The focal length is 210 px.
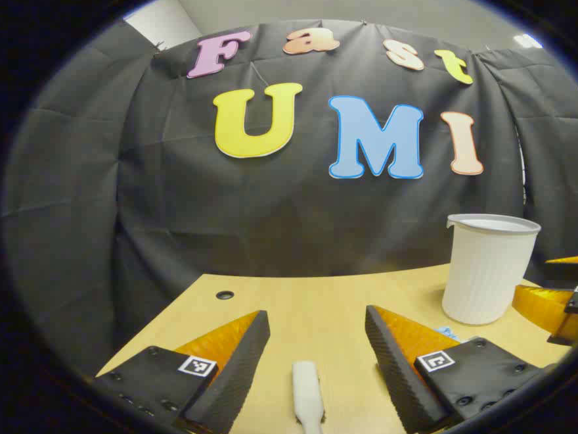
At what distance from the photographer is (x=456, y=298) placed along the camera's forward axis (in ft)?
1.188

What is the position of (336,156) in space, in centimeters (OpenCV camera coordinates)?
(17.6, -26.1, 74.7)

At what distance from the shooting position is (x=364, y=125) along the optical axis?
72.9 centimetres

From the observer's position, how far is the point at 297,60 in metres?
0.740

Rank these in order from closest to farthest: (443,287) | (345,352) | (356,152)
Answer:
(345,352)
(443,287)
(356,152)

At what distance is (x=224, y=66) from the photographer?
2.551 ft

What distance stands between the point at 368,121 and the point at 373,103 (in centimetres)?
11.5

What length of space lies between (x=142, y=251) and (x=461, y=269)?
3.993 ft

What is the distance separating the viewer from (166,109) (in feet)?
2.663

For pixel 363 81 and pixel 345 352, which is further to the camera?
pixel 363 81

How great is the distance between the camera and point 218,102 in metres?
0.784

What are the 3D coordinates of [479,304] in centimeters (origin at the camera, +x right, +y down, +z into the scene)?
(43.3, 23.8, 29.6)

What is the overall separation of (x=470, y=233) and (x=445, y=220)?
1.480ft

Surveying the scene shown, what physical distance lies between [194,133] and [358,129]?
2.276 ft

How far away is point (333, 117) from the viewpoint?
0.743 metres

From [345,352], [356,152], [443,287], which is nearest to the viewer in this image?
[345,352]

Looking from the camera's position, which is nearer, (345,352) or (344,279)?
(345,352)

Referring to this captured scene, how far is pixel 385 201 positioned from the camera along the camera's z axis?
0.738 meters

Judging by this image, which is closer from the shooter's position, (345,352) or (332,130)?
(345,352)

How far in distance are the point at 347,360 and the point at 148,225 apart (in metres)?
0.963

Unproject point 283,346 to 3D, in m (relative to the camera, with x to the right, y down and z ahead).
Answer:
(-0.021, 0.320, 0.378)

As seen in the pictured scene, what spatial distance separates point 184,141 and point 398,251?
1041mm

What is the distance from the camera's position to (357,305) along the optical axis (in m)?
0.529
